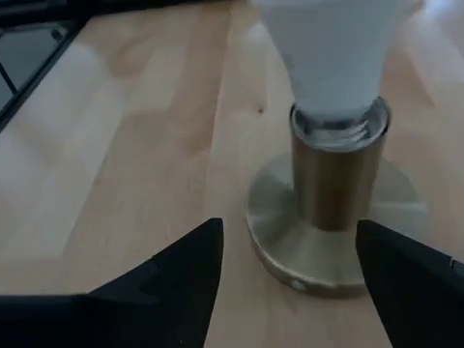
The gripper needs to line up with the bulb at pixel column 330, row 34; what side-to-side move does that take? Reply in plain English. For the fingers to line up with the bulb at pixel column 330, row 34, the hand should shift 10 millimeters to the right.
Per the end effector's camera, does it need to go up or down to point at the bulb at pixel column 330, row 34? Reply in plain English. In the gripper's camera frame, the direction toward the bulb at pixel column 330, row 34 is up.
